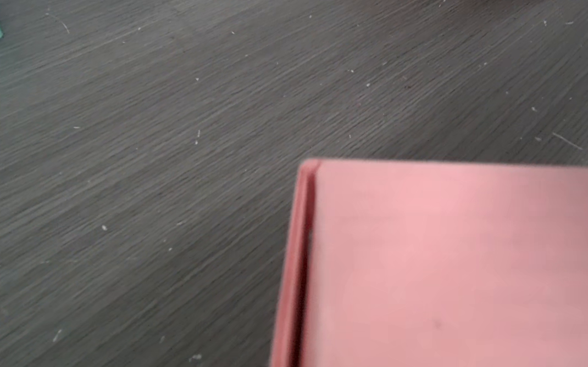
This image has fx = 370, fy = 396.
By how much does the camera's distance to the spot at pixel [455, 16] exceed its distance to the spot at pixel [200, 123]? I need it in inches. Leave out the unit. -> 1.7
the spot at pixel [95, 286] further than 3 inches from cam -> yes
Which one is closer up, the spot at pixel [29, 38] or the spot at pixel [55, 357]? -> spot at pixel [55, 357]
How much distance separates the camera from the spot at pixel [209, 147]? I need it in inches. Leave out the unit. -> 7.6
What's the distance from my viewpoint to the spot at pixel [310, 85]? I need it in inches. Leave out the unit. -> 8.5
